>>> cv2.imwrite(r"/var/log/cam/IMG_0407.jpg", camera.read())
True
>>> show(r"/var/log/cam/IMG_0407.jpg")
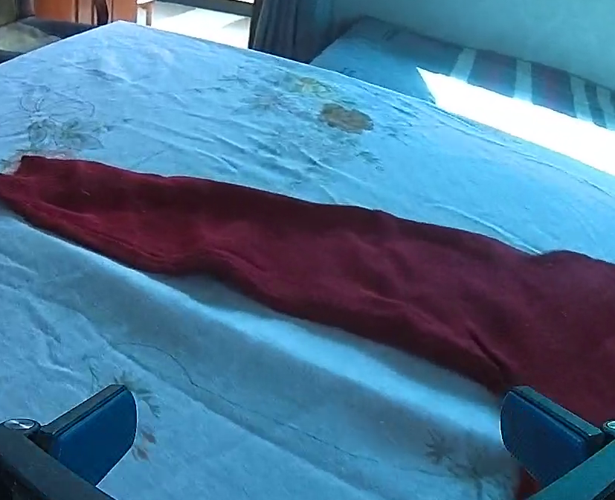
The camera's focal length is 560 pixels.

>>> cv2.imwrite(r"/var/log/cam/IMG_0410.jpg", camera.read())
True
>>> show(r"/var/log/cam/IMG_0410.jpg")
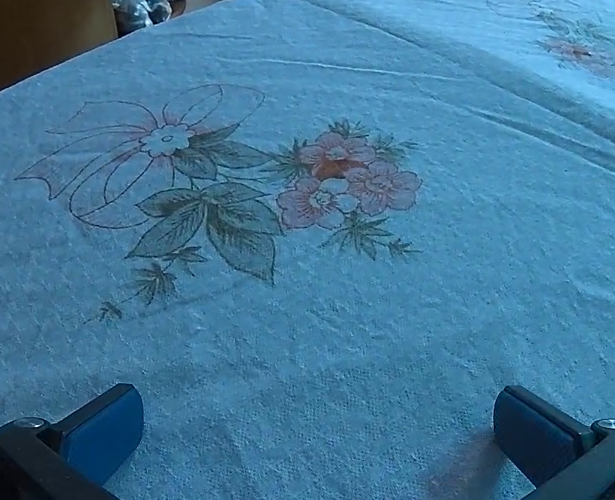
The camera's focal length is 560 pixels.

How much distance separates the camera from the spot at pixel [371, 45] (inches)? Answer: 12.0
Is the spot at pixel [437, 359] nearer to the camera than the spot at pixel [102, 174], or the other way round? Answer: spot at pixel [437, 359]
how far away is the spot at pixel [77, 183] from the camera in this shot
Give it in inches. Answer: 8.6
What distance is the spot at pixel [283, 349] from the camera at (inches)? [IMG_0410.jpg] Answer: 6.5
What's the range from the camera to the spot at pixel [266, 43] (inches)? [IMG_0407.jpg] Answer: 77.9
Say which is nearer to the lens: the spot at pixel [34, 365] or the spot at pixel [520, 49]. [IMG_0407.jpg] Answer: spot at pixel [34, 365]
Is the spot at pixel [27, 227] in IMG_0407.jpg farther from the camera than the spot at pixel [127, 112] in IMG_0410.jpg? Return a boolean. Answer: True
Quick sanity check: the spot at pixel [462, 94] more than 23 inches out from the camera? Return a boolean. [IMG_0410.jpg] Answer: False
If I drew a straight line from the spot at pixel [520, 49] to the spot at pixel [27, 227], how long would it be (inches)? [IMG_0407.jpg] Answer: 75.8
